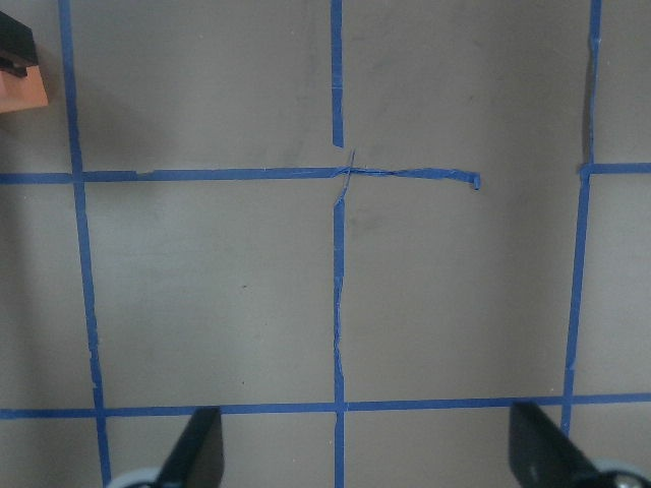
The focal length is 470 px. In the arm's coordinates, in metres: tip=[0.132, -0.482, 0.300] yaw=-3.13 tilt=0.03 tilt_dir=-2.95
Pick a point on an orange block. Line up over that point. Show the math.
Orange block: pixel (21, 94)
Where the gripper would land: (333, 273)
Error right in the image ≈ -0.265 m
Error up in the image ≈ 0.170 m
Image right, in the arm's axes = (cos(yaw), sin(yaw)) = (cos(-3.13), sin(-3.13)) = (-1.000, -0.012)
Image up, in the arm's axes = (-sin(yaw), cos(yaw)) = (0.012, -1.000)
Move = error right × image right + error up × image up = -0.265 × (-1.000, -0.012) + 0.170 × (0.012, -1.000) = (0.267, -0.167) m
New position = tip + move = (0.132, -0.482) + (0.267, -0.167) = (0.399, -0.649) m
Length of the move = √(0.267² + (-0.167)²) = 0.315 m
Lined up before moving (within 0.02 m)? 0.315 ≥ 0.02, so no
